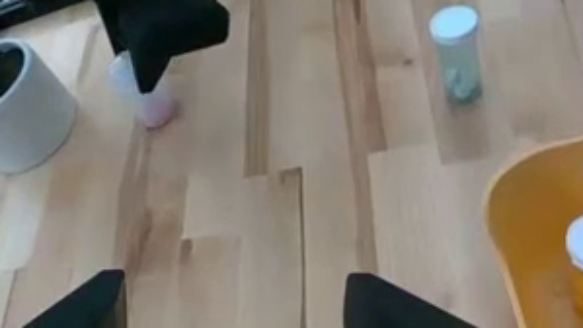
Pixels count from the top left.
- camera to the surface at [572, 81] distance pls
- 418mm
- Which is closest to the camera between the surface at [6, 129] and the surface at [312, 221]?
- The surface at [312, 221]
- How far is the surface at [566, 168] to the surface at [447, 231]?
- 88mm
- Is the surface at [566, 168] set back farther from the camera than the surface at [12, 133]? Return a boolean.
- False
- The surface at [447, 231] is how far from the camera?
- 381mm
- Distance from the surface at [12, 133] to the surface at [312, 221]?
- 265mm
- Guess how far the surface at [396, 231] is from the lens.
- 390mm
